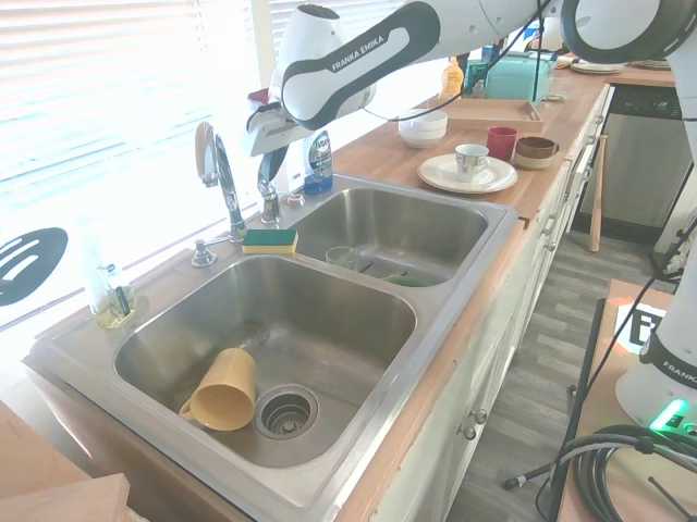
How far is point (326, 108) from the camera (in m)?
0.62
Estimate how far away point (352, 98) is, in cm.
66.5
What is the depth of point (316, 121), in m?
0.64
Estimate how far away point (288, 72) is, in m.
0.63
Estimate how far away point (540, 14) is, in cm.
51.8
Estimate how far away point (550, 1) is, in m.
0.51
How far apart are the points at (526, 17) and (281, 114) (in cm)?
41.5
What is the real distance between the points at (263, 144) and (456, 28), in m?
0.39
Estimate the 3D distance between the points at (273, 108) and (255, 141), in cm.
6.7
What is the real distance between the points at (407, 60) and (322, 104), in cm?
13.5
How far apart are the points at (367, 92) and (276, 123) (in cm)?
17.7
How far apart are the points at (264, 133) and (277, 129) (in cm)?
3.9
